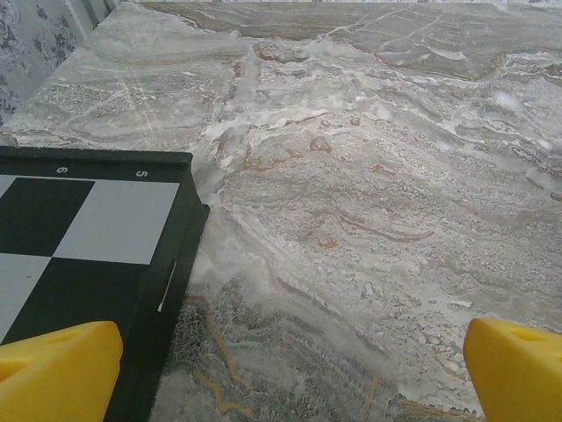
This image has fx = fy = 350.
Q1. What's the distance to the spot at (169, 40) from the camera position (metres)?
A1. Maybe 0.323 metres.

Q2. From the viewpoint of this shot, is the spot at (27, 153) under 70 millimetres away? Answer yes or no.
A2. No

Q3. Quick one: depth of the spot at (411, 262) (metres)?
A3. That's 0.168 metres.

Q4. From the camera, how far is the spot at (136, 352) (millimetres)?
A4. 119 millimetres, roughly.

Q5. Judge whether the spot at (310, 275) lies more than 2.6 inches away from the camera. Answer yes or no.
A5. Yes

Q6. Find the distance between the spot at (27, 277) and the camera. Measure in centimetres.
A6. Its depth is about 12.7 centimetres.

